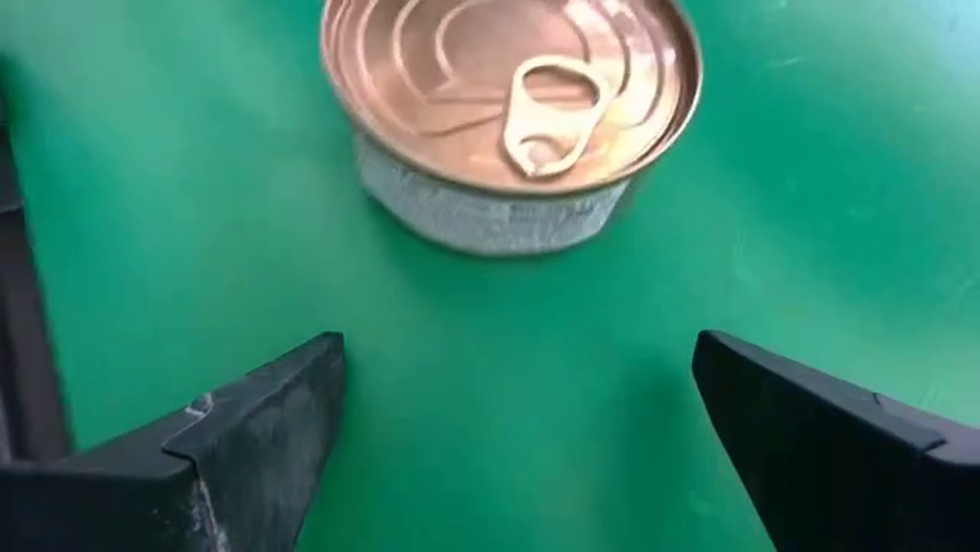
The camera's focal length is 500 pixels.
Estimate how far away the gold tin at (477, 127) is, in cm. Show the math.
Actual span ≈ 6.4 cm
Edges: (357, 127), (683, 127)
Span in pixels = 683 - 357 = 326 px
Depth = focal length · actual span / span in pixels = 500 · 6.4 / 326 = 9.8 cm
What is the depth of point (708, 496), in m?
0.105
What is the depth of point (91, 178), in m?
0.118
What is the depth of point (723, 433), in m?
0.098
